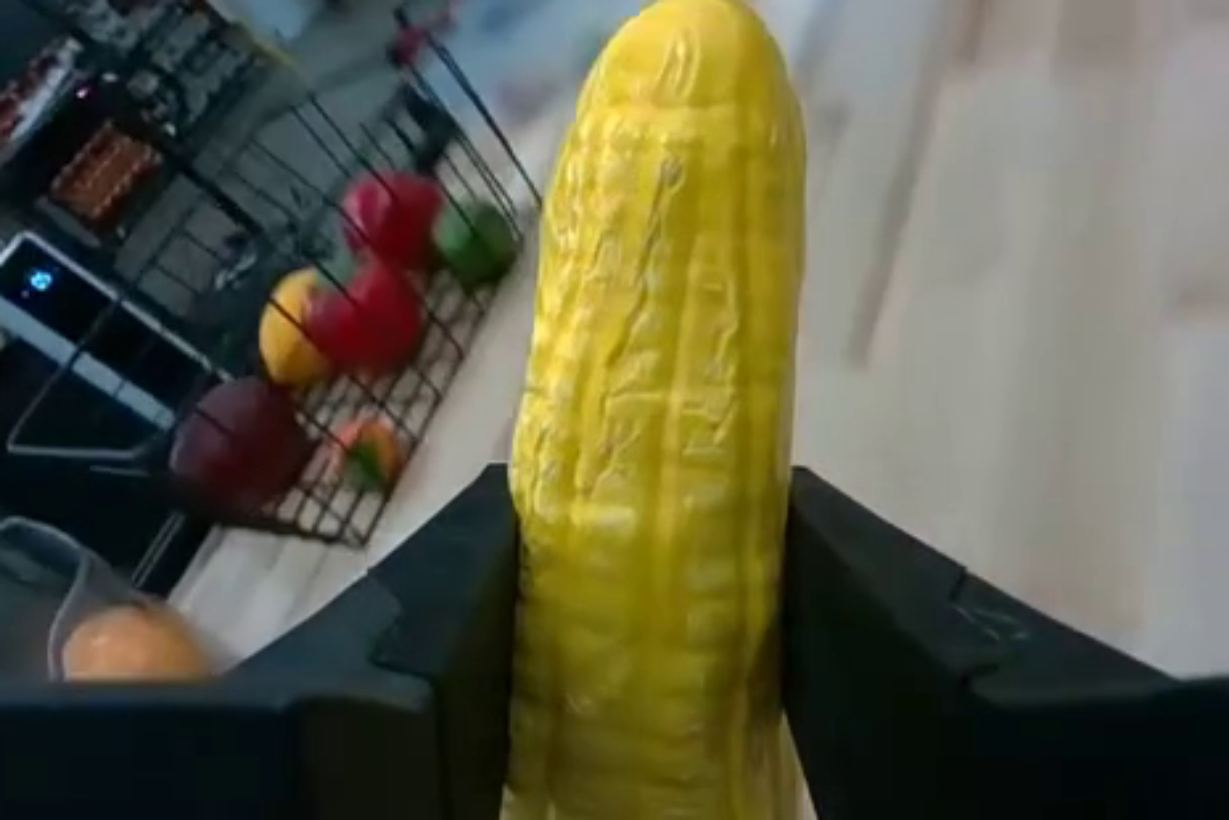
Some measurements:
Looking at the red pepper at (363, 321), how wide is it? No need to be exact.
The red pepper at (363, 321) has a width of 6 centimetres.
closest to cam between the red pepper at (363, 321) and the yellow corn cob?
The nearer to the camera, of the red pepper at (363, 321) and the yellow corn cob, is the yellow corn cob.
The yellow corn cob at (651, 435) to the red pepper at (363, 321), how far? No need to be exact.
The vector from the yellow corn cob at (651, 435) to the red pepper at (363, 321) has a length of 42 centimetres.
